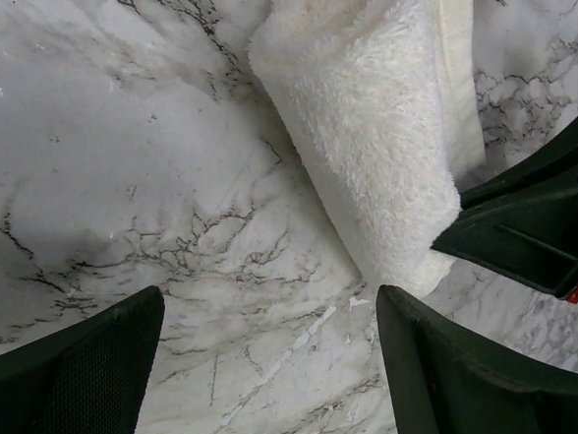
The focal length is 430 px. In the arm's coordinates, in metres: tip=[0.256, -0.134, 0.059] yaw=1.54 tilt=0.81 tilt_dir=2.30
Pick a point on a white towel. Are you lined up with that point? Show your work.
White towel: pixel (363, 61)
Where the gripper would land if lowered straight down: (202, 253)
Offset right in the picture ≈ 0.037 m
Offset up in the picture ≈ 0.076 m
Picture right, in the arm's axes = (cos(yaw), sin(yaw)) = (cos(1.54), sin(1.54)) = (0.031, 1.000)
Picture up, in the arm's axes = (-sin(yaw), cos(yaw)) = (-1.000, 0.031)
Move = offset right * picture right + offset up * picture up = 0.037 * (0.031, 1.000) + 0.076 * (-1.000, 0.031) = (-0.075, 0.039) m
New position = tip + move = (0.256, -0.134) + (-0.075, 0.039) = (0.181, -0.095) m
Length of the move = sqrt((-0.075)^2 + 0.039^2) = 0.085 m
Lined up (within 0.02 m)? 0.085 >= 0.02, so no
